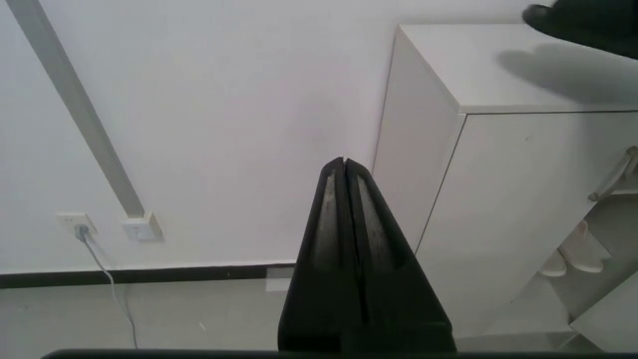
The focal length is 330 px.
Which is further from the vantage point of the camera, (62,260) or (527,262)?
(62,260)

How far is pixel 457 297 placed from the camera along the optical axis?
0.610 metres

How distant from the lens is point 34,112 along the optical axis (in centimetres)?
59.8

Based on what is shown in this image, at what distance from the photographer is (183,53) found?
21.19 inches

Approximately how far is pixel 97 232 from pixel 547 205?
96.3 centimetres

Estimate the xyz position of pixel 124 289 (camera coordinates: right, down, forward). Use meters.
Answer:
(-0.577, 0.313, 0.980)

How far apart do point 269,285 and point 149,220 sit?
15.67 inches

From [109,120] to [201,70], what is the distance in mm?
215

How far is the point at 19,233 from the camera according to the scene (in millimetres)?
830

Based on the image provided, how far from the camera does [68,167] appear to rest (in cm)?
68.8

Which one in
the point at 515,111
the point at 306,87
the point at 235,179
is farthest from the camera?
the point at 235,179

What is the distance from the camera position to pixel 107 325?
91.3 centimetres

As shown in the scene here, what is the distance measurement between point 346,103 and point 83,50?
1.461 feet

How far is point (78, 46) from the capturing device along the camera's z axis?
523 mm

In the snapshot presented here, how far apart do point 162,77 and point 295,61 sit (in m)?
0.230

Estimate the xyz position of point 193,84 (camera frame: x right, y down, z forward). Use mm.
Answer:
(-217, -176, 576)

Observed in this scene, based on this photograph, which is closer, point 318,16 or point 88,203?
point 318,16

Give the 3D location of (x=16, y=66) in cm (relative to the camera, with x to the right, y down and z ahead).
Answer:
(-49.4, -19.5, 54.0)

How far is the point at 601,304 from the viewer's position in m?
0.704

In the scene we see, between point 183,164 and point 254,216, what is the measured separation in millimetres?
219

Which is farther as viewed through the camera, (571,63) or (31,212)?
(31,212)

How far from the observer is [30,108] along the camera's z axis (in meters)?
0.591

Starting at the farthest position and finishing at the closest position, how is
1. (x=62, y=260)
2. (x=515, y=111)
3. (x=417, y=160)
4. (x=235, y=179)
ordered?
(x=62, y=260), (x=235, y=179), (x=417, y=160), (x=515, y=111)
